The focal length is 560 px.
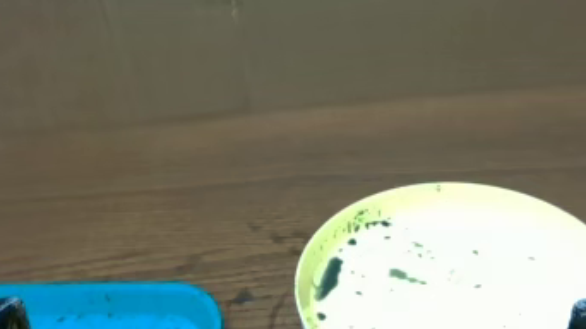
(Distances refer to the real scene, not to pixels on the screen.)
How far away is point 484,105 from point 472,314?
0.30 metres

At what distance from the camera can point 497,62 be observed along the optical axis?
578 mm

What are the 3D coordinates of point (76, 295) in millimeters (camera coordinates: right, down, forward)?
(-150, 90, 391)

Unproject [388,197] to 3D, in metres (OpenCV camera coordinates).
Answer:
(0.068, 0.023, 0.399)

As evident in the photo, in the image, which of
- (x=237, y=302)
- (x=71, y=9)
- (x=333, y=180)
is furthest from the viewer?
(x=71, y=9)

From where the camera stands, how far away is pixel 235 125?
2.062ft

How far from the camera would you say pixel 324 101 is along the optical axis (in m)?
0.63

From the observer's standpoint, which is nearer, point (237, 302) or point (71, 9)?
point (237, 302)

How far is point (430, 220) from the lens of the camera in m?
0.39

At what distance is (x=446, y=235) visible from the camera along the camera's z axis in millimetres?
375

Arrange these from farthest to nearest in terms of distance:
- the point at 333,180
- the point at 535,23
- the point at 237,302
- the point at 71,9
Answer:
the point at 71,9, the point at 535,23, the point at 333,180, the point at 237,302

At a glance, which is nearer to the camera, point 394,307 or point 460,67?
point 394,307

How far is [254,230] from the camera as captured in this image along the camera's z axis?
444 mm

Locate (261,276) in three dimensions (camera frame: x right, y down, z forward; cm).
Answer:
(-2.2, 7.8, 39.5)

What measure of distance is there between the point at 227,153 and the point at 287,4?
0.17 m

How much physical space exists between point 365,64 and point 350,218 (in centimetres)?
26.4

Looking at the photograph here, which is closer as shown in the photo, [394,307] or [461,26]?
[394,307]

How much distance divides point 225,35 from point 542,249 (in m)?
0.40

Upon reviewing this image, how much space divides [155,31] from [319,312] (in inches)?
16.21

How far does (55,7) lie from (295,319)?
18.72 inches

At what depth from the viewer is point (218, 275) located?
405mm

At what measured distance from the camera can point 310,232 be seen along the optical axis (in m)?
0.43

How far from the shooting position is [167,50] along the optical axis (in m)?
0.63
